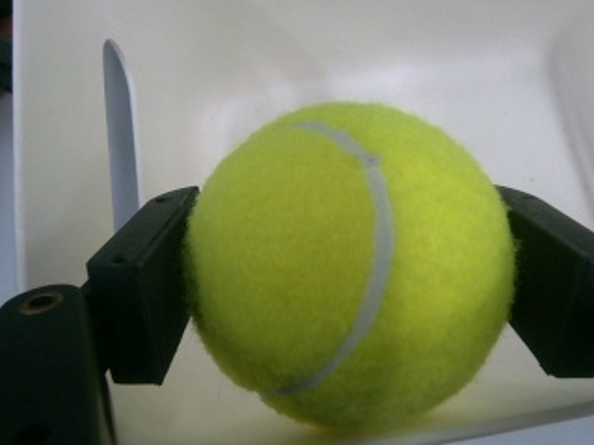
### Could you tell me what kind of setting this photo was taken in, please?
The view looks into a smooth, white or cream container with raised sides.

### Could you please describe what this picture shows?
A yellow-green tennis ball with a pale curved seam sits between the black fingers of a gripper, with a white container behind it that has a slender grey-white object along its left side.

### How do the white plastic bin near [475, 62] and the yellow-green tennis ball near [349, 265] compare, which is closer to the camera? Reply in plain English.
In the depth comparison of the white plastic bin near [475, 62] and the yellow-green tennis ball near [349, 265], the closer one is the yellow-green tennis ball.

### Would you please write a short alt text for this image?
Tennis ball between black gripper fingers over a white container.

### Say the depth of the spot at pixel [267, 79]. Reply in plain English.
Looking through the camera, the spot at pixel [267, 79] is about 24.3cm away.

